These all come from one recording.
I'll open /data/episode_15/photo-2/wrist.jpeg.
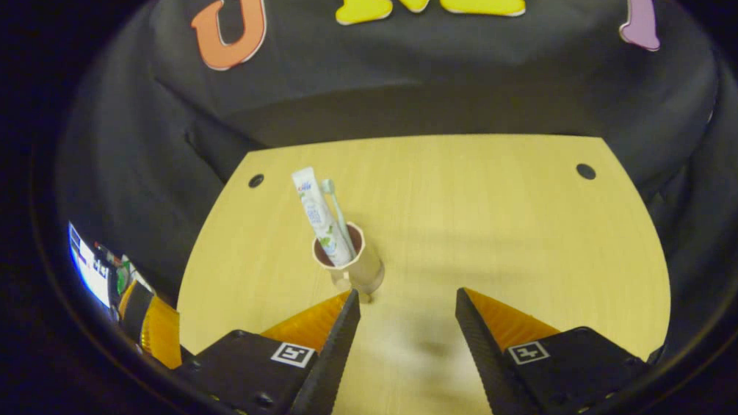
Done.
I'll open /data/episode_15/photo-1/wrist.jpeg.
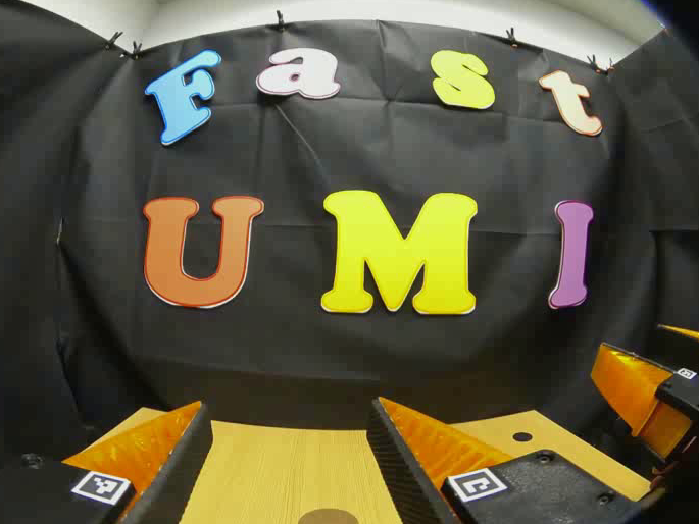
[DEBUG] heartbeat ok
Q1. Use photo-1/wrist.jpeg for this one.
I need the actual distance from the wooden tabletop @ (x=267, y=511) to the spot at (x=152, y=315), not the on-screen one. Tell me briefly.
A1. Estimated: 21.9 in.

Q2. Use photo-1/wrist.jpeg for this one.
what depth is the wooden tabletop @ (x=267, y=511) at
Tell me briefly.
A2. Roughly 13.9 in.

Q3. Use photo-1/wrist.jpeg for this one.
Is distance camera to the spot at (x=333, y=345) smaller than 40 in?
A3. Yes.

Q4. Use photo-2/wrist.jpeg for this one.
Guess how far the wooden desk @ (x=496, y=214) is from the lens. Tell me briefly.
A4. That's 15.8 in.

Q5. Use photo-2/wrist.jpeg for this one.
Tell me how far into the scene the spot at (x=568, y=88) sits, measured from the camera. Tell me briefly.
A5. Somewhere near 11.5 in.

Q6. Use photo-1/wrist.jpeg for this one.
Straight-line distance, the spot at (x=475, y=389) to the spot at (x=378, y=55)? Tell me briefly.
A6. Straight line: 42.2 in.

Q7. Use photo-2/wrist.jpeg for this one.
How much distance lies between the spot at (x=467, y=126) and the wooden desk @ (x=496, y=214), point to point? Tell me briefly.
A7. My estimate is 10.0 in.

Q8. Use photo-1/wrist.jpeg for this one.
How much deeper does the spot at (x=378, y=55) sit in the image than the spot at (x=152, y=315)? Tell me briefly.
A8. The spot at (x=378, y=55) is farther by 5.1 in.

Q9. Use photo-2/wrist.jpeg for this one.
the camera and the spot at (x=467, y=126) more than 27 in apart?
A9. No.

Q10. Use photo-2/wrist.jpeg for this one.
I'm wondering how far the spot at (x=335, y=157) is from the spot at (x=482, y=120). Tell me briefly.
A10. Around 15.0 in, point to point.

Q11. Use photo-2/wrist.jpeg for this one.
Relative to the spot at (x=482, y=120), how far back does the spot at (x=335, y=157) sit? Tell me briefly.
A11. Around 5.4 in, I think.

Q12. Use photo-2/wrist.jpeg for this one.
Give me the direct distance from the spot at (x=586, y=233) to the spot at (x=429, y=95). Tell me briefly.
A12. About 18.5 in.

